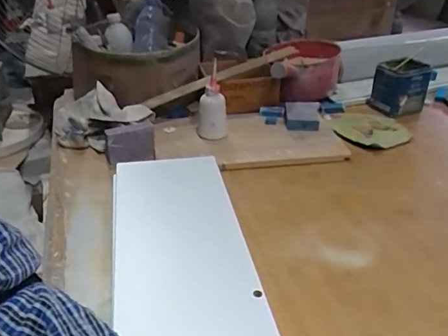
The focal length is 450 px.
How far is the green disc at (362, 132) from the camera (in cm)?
100.9
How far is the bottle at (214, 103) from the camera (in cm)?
96.7
